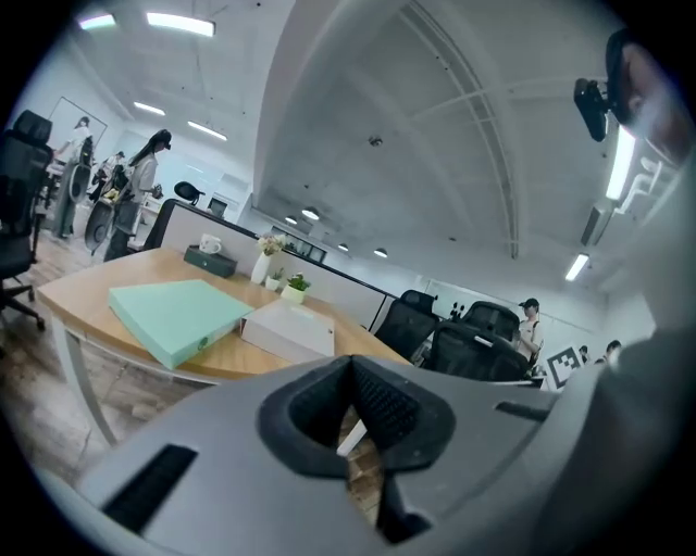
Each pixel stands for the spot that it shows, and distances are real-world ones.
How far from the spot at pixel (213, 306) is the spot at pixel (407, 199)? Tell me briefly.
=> roughly 4.38 metres
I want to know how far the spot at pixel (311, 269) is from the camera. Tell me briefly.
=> Around 1.13 metres.
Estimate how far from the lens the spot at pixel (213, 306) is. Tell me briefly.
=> Around 0.35 metres.
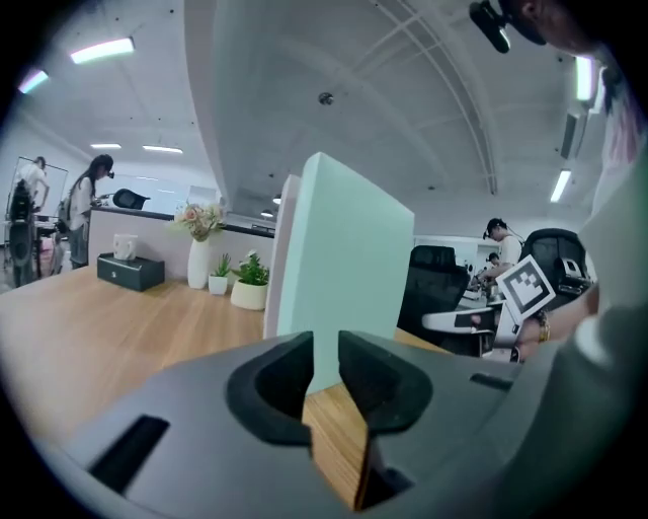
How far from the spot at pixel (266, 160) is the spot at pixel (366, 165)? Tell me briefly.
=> roughly 2.63 metres
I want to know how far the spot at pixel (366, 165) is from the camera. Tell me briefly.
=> Around 3.53 metres.
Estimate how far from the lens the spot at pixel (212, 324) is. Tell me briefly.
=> Around 0.29 metres.
